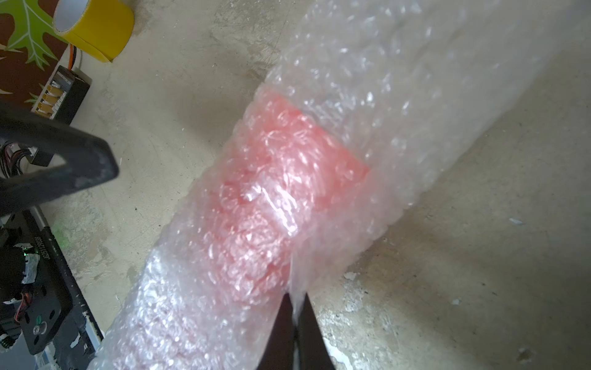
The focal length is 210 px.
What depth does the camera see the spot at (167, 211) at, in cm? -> 22.5 cm
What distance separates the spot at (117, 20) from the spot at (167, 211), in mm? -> 274 mm
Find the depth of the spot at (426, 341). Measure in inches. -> 5.2 in
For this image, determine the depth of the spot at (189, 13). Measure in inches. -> 10.6 in
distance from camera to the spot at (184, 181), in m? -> 0.224 m
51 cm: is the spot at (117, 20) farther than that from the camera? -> nope
